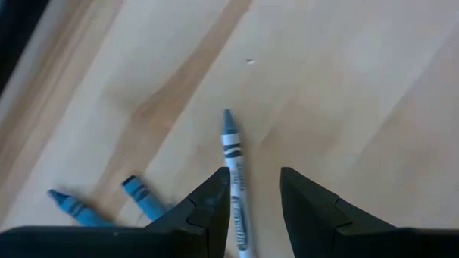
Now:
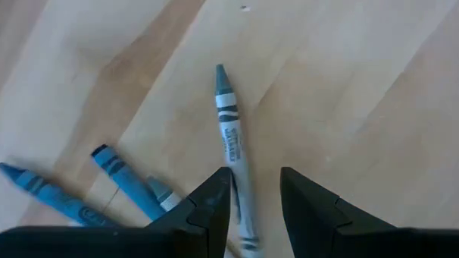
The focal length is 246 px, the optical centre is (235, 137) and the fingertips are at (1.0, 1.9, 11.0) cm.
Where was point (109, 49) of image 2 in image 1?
[138, 97]
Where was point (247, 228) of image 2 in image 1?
[248, 253]
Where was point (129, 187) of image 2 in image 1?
[152, 212]
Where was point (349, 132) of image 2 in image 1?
[345, 164]
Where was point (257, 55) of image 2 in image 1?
[259, 100]
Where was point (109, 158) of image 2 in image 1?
[137, 187]
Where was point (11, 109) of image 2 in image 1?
[62, 146]
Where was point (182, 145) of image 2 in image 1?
[196, 176]
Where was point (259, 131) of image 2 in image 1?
[261, 165]
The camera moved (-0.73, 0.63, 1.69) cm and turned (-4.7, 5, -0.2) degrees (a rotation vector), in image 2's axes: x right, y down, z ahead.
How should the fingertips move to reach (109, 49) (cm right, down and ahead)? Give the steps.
Same point in image 1: (138, 97)
Lens distortion: small
With the camera's turn undone = (138, 97) rotated by (4.7, -5, 0.2) degrees = (110, 73)
Disparity in y = 73 - 49 = 24 px
Pixels from centre = 73 - 137 = -64 px
Depth = (focal length · move down - pixels from centre · move ahead) / disparity = (246 · 0.63 - (-64) · 1.69) / 24 = (154.98 - (-108.16)) / 24 = 263.14 / 24 = 11.0 cm
Right of the camera = (x - centre x) · depth / focal length = (109 - 235) · 11.0 / 246 = -5.6 cm
Down from the camera = (y - centre y) · depth / focal length = (49 - 137) · 11.0 / 246 = -3.9 cm
From the fingertips = (right, down, depth) - fingertips = (-5.6, -3.9, 11.0) - (1.0, 1.9, 11.0) = (-6.6, -5.8, 0.0) cm
Would the fingertips close on that exact spot? no
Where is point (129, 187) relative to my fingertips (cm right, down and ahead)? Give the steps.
Same point in image 1: (152, 212)
Lens distortion: small
With the camera's turn undone = (152, 212) rotated by (4.7, -5, 0.2) degrees = (129, 192)
Disparity in y = 192 - 187 = 5 px, too small to triangulate
Depth by eye ≈ 10.9 cm
Right of the camera = (x - centre x) · depth / focal length = (129 - 235) · 10.9 / 246 = -4.7 cm
Down from the camera = (y - centre y) · depth / focal length = (187 - 137) · 10.9 / 246 = 2.2 cm
From the fingertips = (right, down, depth) - fingertips = (-4.7, 2.2, 10.9) - (1.0, 1.9, 11.0) = (-5.7, 0.3, -0.1) cm
Would the fingertips close on that exact spot? no
